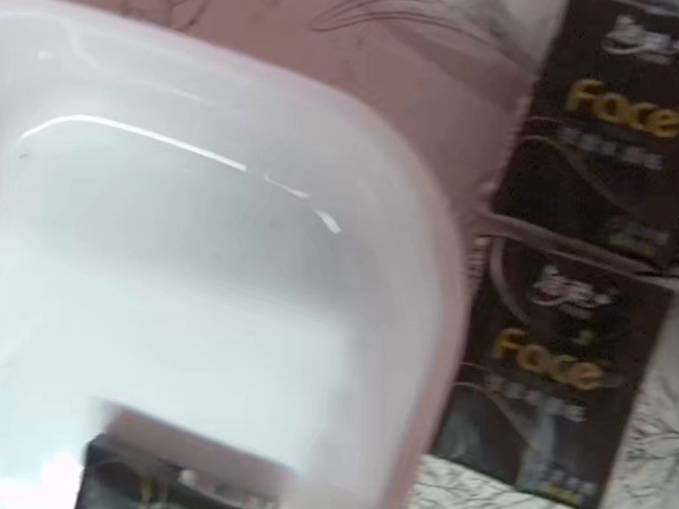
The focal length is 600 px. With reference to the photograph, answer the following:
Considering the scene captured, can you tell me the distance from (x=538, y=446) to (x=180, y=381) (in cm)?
10.6

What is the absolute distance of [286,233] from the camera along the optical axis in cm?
21.0

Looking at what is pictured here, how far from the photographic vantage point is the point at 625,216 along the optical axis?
19.7 cm

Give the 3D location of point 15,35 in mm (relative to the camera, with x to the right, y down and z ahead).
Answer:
(-88, -58, 150)

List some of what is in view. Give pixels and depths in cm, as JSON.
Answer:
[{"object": "single pack", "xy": [540, 377], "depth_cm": 19.6}]

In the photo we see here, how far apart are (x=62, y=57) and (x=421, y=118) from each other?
0.386ft

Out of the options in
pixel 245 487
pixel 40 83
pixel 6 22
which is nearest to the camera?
pixel 6 22

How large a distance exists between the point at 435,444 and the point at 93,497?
0.339 ft

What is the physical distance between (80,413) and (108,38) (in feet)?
0.40

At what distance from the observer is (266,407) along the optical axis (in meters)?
0.21

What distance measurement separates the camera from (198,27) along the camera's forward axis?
0.680 feet

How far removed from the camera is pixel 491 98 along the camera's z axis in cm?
21.8

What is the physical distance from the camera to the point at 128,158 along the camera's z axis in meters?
0.20

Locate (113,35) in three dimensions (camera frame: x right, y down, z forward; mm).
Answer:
(-57, -53, 146)

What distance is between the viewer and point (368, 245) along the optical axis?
214 millimetres

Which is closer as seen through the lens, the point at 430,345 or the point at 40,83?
the point at 430,345

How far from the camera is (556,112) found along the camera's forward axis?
19.7cm

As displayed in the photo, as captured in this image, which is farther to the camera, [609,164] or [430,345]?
[609,164]
